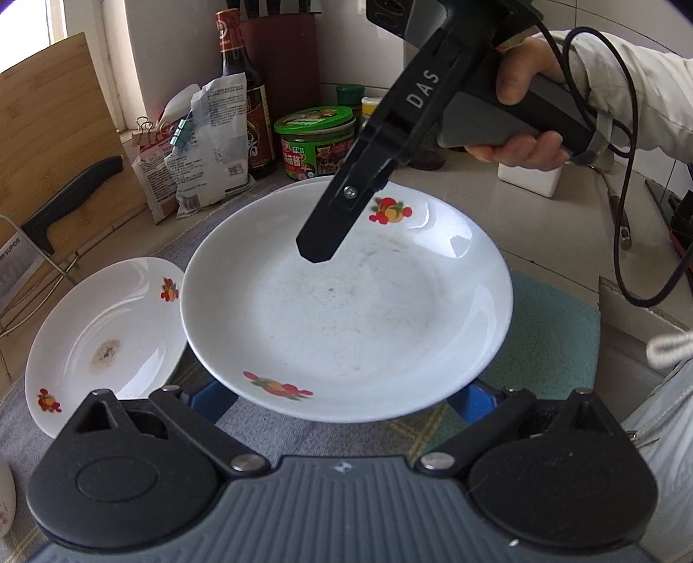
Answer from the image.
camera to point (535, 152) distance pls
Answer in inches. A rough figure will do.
6 in
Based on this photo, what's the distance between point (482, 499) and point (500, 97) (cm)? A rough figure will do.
18 cm
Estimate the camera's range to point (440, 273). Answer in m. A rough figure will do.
0.19 m
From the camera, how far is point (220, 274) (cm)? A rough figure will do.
17 cm
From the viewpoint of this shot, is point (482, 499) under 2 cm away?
no
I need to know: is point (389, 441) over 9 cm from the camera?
yes
